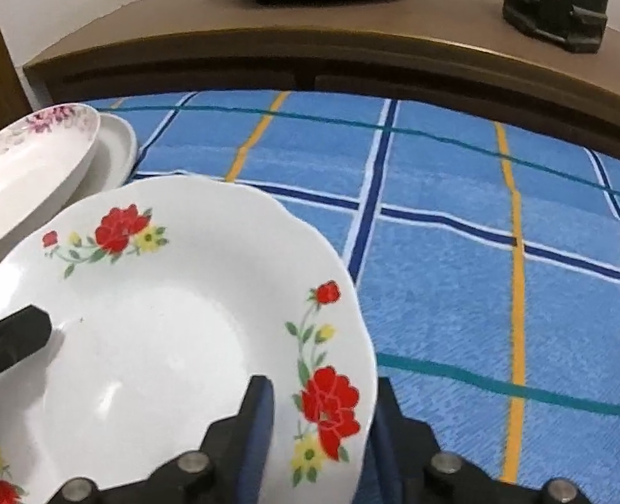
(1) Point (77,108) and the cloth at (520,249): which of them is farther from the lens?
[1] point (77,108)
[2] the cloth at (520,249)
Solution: 1
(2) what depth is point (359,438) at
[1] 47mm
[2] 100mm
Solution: 2
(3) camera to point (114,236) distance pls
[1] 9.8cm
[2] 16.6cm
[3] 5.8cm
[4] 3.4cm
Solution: 2
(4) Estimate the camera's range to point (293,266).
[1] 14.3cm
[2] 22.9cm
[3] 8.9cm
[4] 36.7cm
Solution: 1
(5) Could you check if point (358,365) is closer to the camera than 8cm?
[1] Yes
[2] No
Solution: 2
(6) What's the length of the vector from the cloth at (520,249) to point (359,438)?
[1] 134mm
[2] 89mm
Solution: 1
